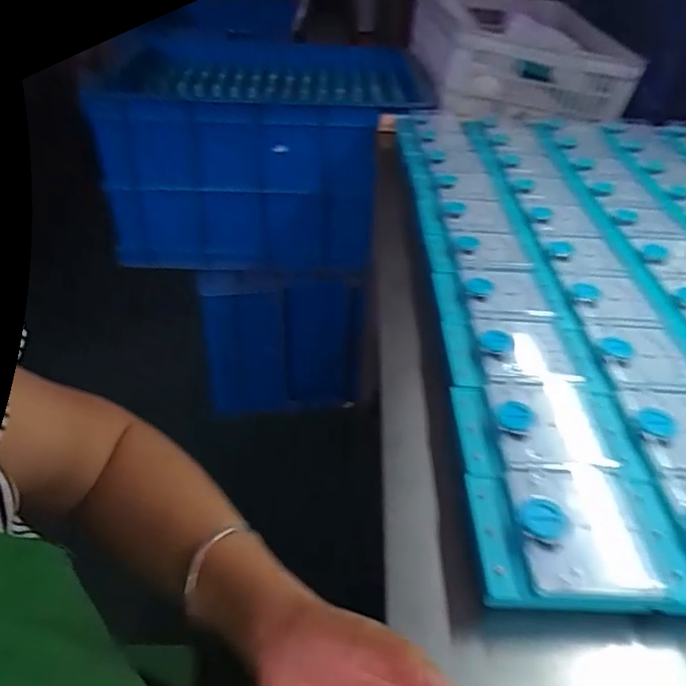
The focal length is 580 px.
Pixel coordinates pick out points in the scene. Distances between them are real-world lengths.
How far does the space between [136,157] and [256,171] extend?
249 millimetres

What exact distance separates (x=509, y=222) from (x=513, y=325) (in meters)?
0.237

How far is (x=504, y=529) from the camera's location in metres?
0.405

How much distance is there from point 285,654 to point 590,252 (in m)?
0.596

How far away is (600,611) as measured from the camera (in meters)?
0.375

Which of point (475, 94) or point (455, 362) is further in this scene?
point (475, 94)

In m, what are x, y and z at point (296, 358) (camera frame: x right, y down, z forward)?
(-0.118, 0.039, 1.457)

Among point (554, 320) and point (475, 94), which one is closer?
point (554, 320)

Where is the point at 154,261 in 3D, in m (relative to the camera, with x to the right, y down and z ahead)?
(-0.457, -0.197, 1.394)

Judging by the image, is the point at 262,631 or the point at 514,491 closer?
the point at 262,631

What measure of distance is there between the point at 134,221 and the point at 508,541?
1.194 metres

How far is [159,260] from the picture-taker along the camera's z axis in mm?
1393

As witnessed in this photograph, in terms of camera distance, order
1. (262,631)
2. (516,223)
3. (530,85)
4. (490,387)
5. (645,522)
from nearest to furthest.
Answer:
(262,631) → (645,522) → (490,387) → (516,223) → (530,85)

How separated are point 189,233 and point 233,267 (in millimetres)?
125

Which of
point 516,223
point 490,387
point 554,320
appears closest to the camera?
point 490,387

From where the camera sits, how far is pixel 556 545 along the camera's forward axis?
0.378 m

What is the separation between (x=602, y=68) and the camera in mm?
1134

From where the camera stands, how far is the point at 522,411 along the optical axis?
46.5cm

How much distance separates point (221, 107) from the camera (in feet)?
3.688

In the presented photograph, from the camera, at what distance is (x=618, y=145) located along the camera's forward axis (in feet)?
3.340

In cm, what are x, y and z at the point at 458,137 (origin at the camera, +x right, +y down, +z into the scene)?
(21.9, -38.9, 109.1)

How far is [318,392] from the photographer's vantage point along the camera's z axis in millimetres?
1494

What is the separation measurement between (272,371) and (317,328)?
158 mm
